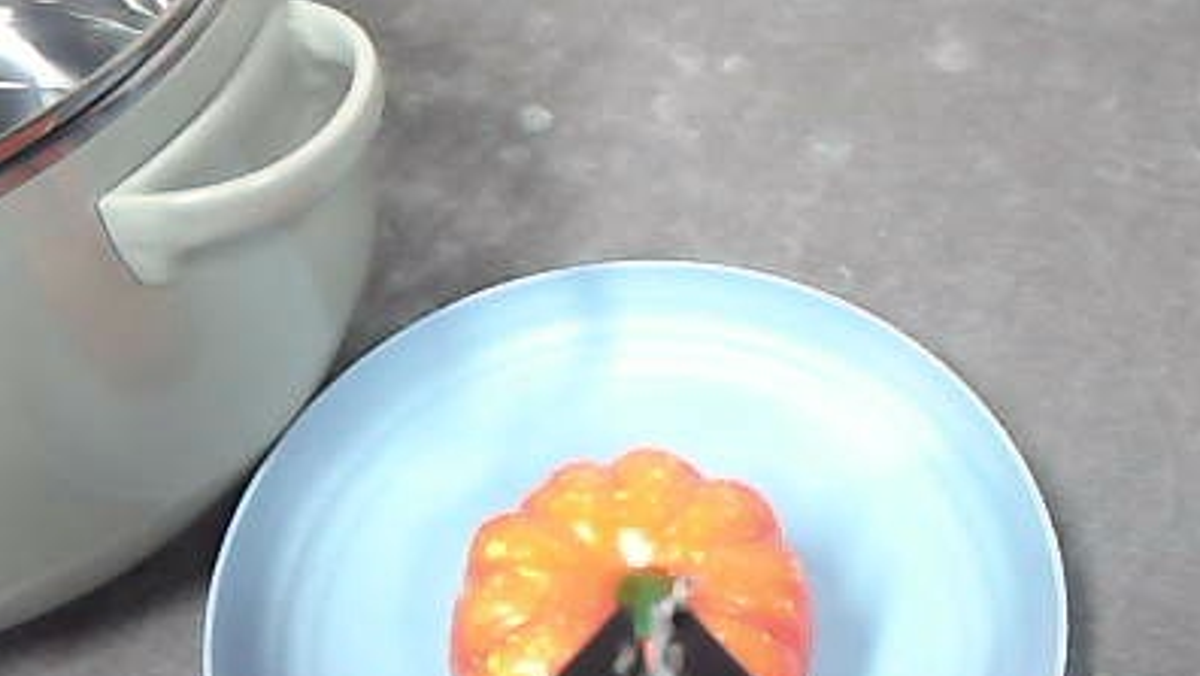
the blue plate at (x=753, y=374) range from camera:
0.379 meters
the handle at (x=159, y=216) real-world length:
0.071 meters
measured distance the handle at (x=159, y=216) to the blue plate at (x=753, y=374):
0.168 meters
sensor-to-handle at (x=159, y=216) distance:
0.272 meters
